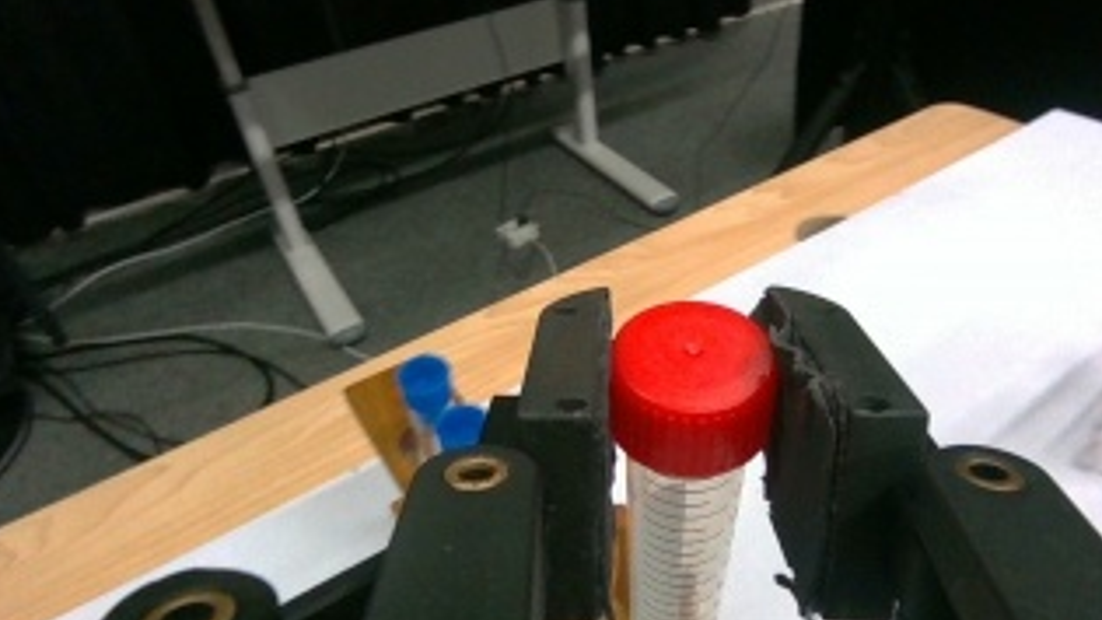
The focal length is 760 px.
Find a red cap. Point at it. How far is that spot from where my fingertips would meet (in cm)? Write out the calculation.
Where the fingertips would meet: at (680, 381), depth ≈ 11.4 cm
Red cap: at (690, 355), depth ≈ 8.6 cm
Ahead = object depth - fingertip depth = 8.6 - 11.4 = -2.8 cm
Right of the fingertips ≈ -0.1 cm
Down from the fingertips ≈ -0.5 cm
Total distance = sqrt(ahead^2 + right^2 + down^2) = sqrt((-2.8)^2 + (-0.1)^2 + (-0.5)^2) = 2.8 cm
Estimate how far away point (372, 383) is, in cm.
28.9
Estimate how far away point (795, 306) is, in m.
0.095
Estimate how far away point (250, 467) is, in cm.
40.1
